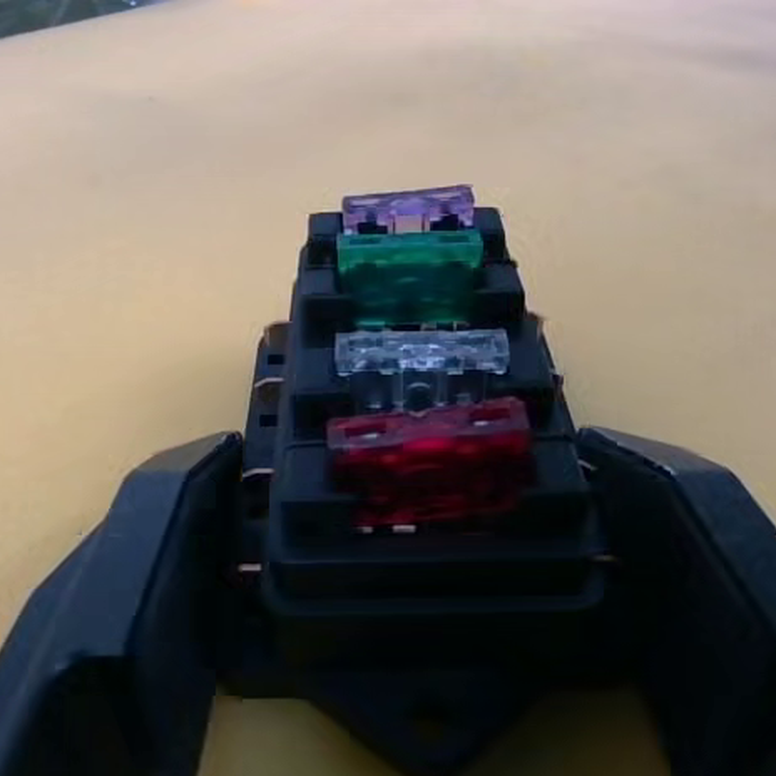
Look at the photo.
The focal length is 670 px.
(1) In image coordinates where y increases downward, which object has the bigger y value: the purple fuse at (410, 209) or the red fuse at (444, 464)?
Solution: the red fuse
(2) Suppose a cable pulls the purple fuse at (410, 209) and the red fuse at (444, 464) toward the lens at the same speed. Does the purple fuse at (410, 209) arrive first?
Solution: no
